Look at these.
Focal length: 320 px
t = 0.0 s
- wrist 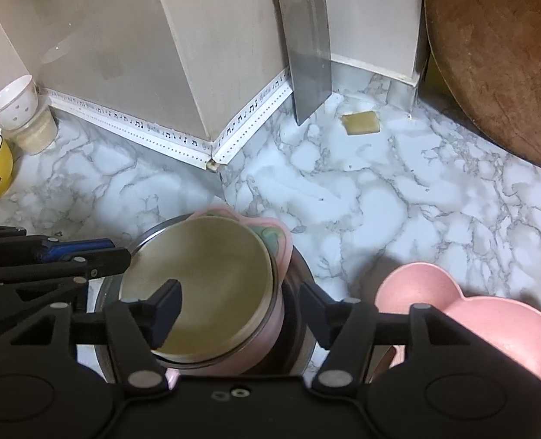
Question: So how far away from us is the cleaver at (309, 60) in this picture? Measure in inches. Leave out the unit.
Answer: 14.3

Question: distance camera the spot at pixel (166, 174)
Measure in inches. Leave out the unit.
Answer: 15.5

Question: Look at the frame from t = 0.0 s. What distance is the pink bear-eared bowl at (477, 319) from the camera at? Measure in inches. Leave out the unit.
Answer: 8.6

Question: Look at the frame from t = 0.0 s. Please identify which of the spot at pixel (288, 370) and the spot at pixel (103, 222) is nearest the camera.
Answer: spot at pixel (288, 370)

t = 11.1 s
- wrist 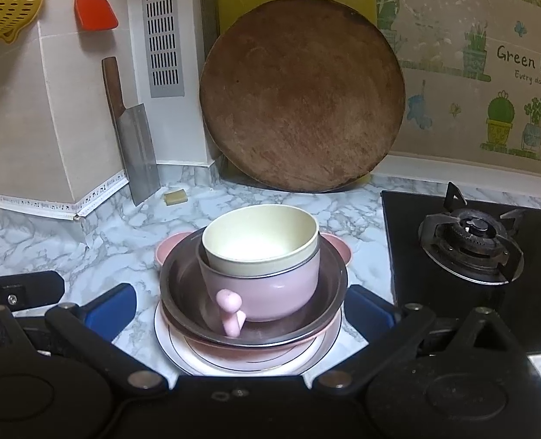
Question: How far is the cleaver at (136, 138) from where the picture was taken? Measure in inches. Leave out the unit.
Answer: 23.1

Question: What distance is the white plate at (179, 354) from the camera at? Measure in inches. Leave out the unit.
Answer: 11.6

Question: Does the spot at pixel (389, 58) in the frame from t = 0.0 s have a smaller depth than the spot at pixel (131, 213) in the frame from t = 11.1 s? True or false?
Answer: true

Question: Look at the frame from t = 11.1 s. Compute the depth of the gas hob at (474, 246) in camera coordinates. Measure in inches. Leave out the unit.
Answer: 16.4

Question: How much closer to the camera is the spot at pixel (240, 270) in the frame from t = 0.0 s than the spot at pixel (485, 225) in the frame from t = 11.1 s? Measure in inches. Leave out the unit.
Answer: 9.3

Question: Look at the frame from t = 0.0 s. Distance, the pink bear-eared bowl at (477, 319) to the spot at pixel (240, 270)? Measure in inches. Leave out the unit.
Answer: 7.8

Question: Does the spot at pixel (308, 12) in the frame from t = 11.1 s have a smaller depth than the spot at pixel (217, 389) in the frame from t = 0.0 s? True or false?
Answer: false

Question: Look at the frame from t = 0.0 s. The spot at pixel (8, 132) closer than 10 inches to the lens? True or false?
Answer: false

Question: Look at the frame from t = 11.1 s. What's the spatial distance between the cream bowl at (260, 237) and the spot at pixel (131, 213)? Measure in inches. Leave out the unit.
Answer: 13.9

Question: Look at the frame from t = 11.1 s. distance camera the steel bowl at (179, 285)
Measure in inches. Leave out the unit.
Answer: 12.5

